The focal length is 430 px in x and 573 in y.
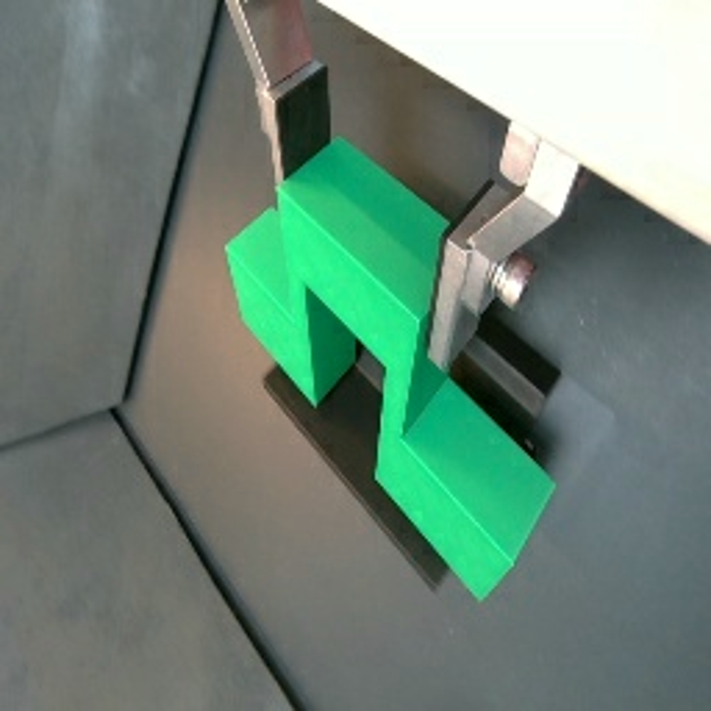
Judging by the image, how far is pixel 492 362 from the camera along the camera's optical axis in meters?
0.160

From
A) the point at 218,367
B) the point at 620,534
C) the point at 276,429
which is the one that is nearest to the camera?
the point at 620,534

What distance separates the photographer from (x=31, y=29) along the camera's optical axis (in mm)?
273

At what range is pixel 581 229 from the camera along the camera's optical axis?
7.26 inches

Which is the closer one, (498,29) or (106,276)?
(498,29)

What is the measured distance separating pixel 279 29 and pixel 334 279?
2.37 inches

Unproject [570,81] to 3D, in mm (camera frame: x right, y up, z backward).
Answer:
(34, 31, -66)

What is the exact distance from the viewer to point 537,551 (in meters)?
0.204

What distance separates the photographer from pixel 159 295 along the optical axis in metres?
0.344

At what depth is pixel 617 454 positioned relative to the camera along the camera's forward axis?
0.601ft

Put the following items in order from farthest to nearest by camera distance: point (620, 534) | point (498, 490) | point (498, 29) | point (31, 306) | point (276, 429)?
point (31, 306) → point (276, 429) → point (620, 534) → point (498, 490) → point (498, 29)

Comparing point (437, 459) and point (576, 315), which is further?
point (576, 315)

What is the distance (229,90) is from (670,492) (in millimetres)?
296

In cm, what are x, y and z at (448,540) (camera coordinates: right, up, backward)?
(4.1, -5.6, -17.5)

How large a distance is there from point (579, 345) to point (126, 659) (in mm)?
328

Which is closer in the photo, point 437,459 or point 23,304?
point 437,459

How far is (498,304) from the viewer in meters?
0.205

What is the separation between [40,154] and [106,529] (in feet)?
0.705

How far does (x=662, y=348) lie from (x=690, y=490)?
44 millimetres

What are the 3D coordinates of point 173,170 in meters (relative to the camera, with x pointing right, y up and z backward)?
(-0.126, 0.100, -0.312)

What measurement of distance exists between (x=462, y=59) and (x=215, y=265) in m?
0.257

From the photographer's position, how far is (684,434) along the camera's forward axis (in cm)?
17.0

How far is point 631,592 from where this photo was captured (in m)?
0.184
